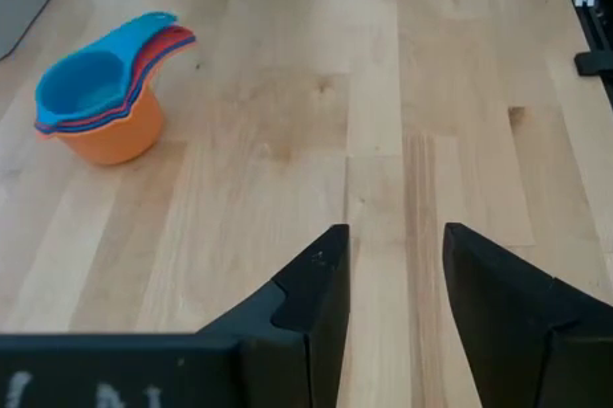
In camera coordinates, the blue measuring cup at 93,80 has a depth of 35.2 cm.
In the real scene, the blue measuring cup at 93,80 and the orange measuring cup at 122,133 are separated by 5.9 cm, point to point.
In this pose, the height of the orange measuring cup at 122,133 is 6.1 cm.
